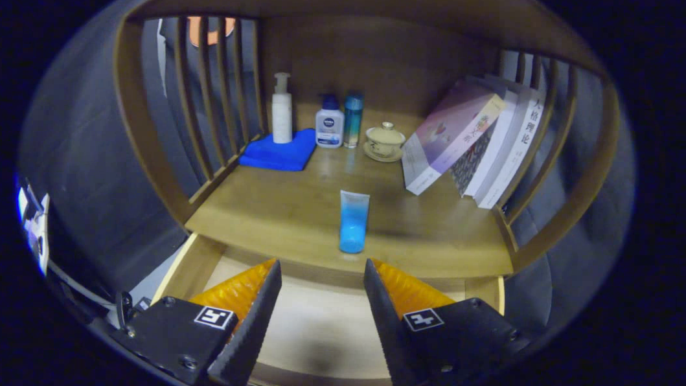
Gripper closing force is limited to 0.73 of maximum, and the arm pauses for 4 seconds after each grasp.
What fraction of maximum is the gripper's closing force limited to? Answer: 0.73 of maximum
distance camera the blue tube at pixel (353, 222)
I need it in m. Answer in JSON. Answer: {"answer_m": 0.264}
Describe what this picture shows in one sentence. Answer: A gripper with two orange-padded jaws faces a wooden shelf holding bottles, a blue cloth, a lidded cup, books and a blue tube, with an open drawer below.
What's the distance from my viewpoint to the white pump bottle at pixel (281, 109)? I need it in m. Answer in JSON. Answer: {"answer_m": 0.400}
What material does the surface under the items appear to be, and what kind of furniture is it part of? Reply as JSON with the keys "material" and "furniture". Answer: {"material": "wood", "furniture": "shelf unit with a drawer"}
Who is nearer to the camera, the countertop at pixel (271, 210) or the lidded cup at pixel (384, 140)? Answer in JSON. Answer: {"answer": "countertop"}
